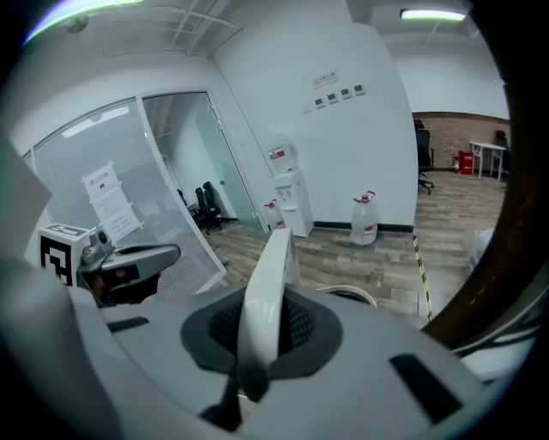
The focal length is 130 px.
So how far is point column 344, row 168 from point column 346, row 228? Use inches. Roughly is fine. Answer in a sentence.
Between point column 344, row 168 and point column 346, row 228, the distance is 28 inches.
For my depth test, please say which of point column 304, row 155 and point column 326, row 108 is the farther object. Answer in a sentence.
Comparing point column 304, row 155 with point column 326, row 108, the object at greater depth is point column 304, row 155.
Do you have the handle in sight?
yes
